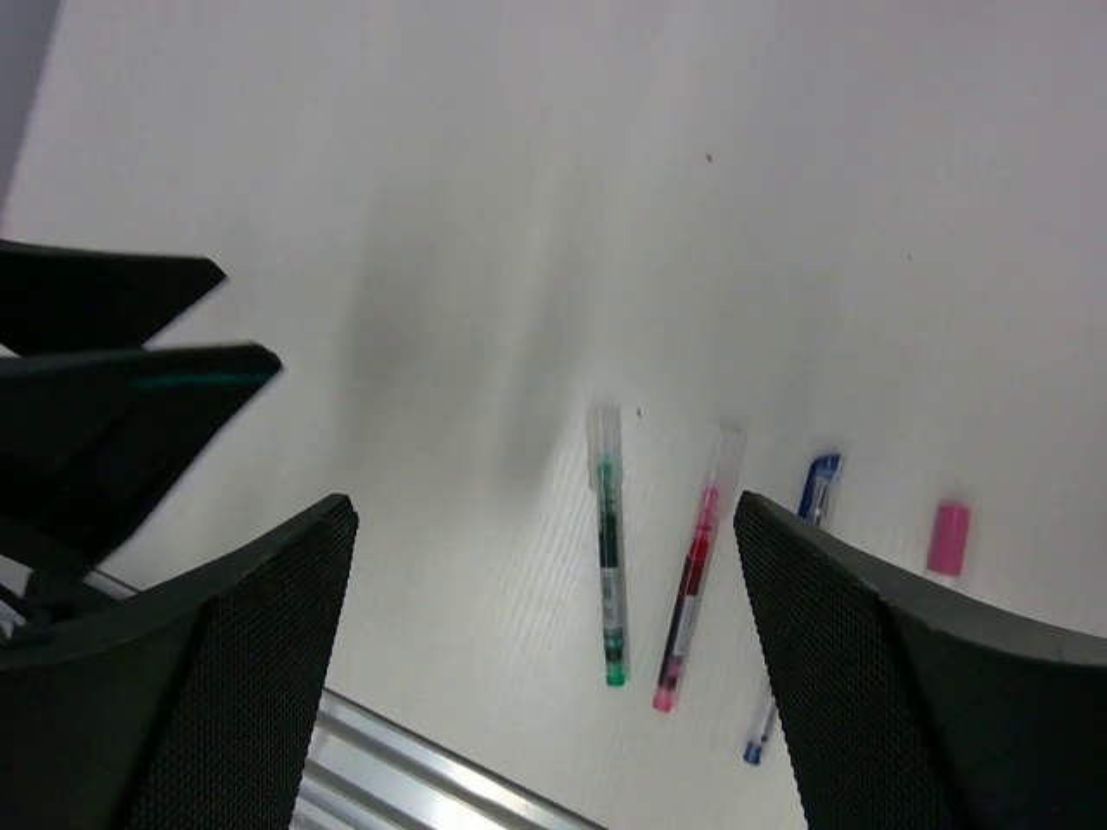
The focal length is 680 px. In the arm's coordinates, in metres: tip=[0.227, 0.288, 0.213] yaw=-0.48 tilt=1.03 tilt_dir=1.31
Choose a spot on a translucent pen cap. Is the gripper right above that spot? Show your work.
Translucent pen cap: at (606, 419)
Going straight down, the gripper lands at: (682, 506)
Offset right in the picture ≈ -0.038 m
Offset up in the picture ≈ 0.045 m
Picture right, in the arm's axes = (cos(yaw), sin(yaw)) = (cos(-0.48), sin(-0.48)) = (0.887, -0.462)
Picture up, in the arm's axes = (-sin(yaw), cos(yaw)) = (0.462, 0.887)
Move = offset right * picture right + offset up * picture up = -0.038 * (0.887, -0.462) + 0.045 * (0.462, 0.887) = (-0.013, 0.057) m
Target = tip + move = (0.227, 0.288) + (-0.013, 0.057) = (0.214, 0.345) m
Distance to move = sqrt((-0.013)^2 + 0.057^2) = 0.058 m
Lined up (within 0.02 m)? 0.058 >= 0.02, so no
